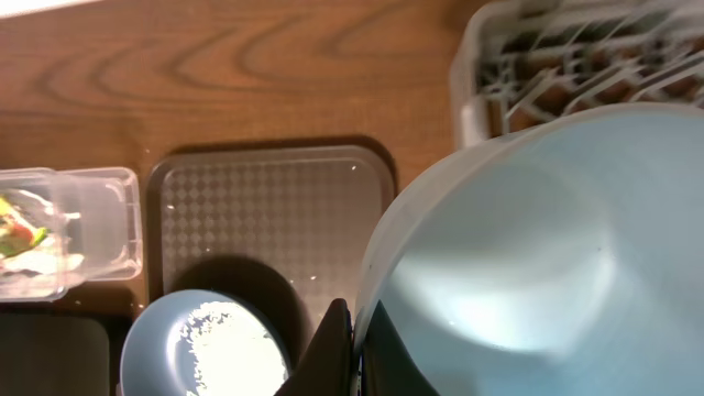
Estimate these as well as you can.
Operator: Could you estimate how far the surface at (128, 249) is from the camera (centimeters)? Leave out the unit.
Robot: 44.3
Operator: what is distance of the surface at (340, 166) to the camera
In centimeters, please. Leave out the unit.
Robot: 39.1
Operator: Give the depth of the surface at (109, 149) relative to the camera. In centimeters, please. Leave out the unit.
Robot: 45.3
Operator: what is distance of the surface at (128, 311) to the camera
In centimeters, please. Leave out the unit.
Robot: 45.0
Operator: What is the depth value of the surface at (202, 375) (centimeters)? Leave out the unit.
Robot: 42.5
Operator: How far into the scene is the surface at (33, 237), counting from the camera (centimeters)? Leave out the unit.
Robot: 43.7
